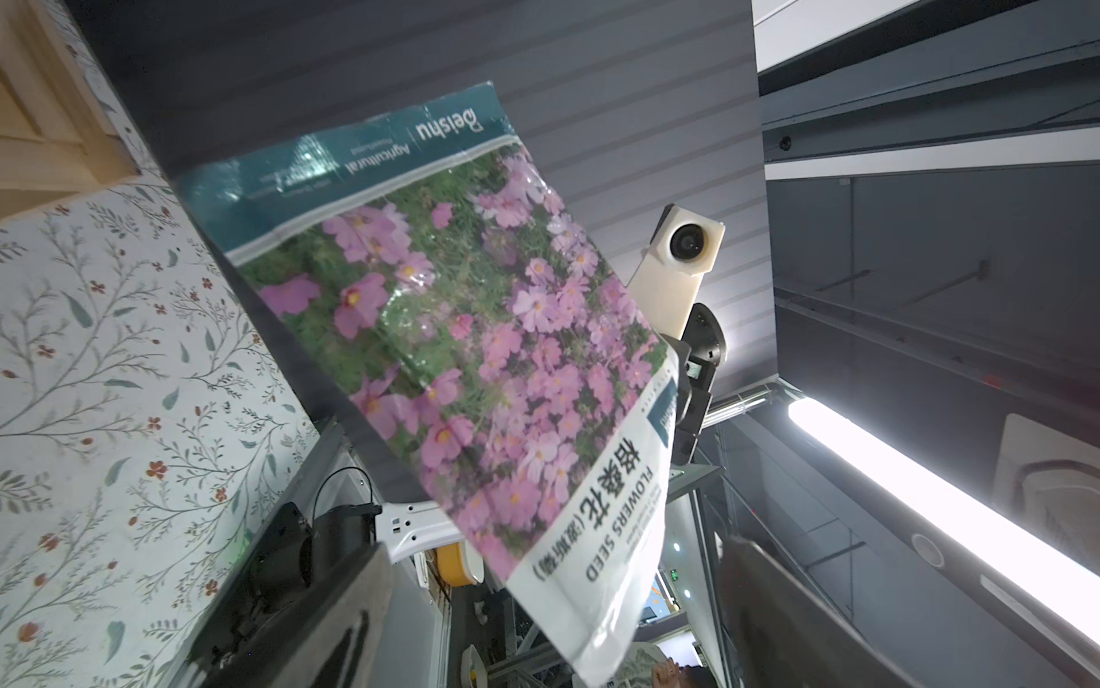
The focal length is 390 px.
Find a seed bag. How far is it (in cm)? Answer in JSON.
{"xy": [395, 227], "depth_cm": 11.5}
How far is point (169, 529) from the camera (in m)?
0.38
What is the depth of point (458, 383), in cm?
11.2
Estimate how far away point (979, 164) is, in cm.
132.4
